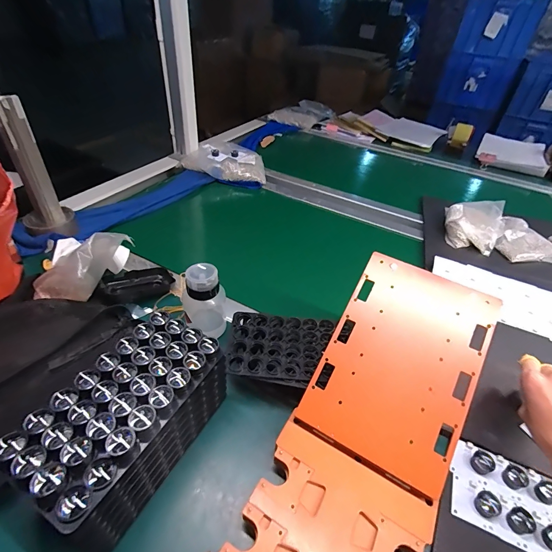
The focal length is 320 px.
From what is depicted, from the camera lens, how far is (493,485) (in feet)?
1.204

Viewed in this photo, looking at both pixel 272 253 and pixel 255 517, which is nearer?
pixel 255 517

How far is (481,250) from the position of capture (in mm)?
709

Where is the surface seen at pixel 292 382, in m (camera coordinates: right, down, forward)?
(0.020, 0.131, 0.399)

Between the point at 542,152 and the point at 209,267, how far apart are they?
1.355 metres

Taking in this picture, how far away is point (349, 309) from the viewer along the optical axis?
0.408 metres

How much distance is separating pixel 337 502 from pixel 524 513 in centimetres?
19.7

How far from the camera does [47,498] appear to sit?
0.243 m

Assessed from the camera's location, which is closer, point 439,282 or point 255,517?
point 255,517

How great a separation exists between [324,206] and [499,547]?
0.702 m

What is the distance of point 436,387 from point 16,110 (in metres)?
0.737

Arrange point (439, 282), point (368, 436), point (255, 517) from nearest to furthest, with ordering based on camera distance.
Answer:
point (255, 517) → point (368, 436) → point (439, 282)

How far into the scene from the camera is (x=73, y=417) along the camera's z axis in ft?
0.925

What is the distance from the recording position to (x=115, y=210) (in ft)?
2.416

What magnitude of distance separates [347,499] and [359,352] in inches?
5.90

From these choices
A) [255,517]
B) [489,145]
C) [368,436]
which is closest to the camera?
[255,517]

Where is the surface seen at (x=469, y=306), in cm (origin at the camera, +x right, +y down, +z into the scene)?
(23.0, 3.7, 38.5)

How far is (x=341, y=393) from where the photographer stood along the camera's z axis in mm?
370

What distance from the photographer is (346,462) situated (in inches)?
13.79

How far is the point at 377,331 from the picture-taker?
1.289 feet

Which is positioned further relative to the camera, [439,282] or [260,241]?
[260,241]

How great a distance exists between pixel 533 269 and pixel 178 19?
998mm

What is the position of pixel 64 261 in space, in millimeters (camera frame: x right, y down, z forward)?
(-295, -20, 451)
